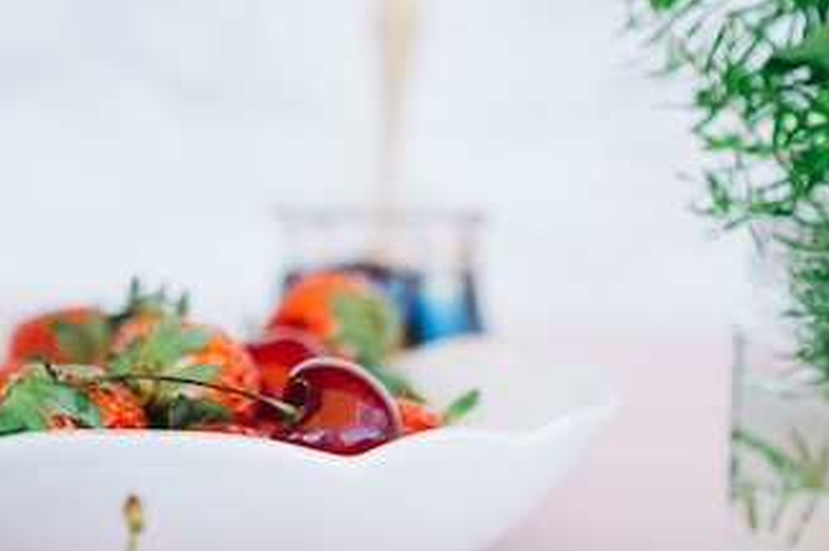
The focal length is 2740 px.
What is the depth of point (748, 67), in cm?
49.4
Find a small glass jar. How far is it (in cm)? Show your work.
Position in the image: (394, 258)
Opposite edges: (276, 218), (478, 289)
Span in pixels = sqrt((478 - 276)**2 + (289 - 218)**2) = 214 px
Real span ~ 6.6 cm
Distance = focal length * real span / span in pixels = 2740 * 6.6 / 214 = 84.5 cm
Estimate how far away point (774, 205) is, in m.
0.489
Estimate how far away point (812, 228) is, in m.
0.479
